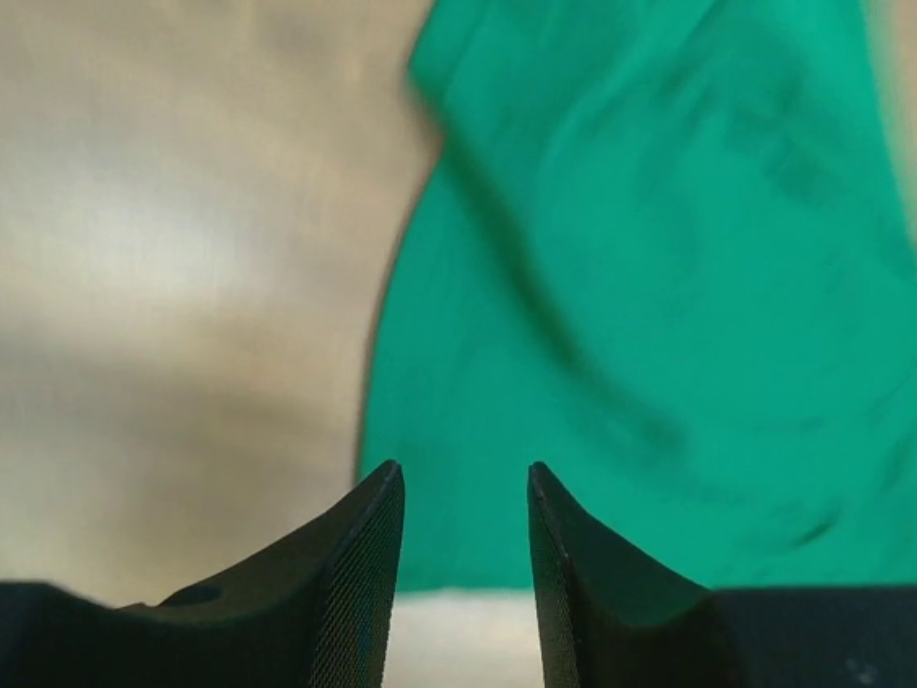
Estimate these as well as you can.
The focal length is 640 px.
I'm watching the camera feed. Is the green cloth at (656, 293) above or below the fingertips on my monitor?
above
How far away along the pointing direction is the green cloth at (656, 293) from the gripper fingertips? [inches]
5.0
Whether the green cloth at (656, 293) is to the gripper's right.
yes
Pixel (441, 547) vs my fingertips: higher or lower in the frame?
lower
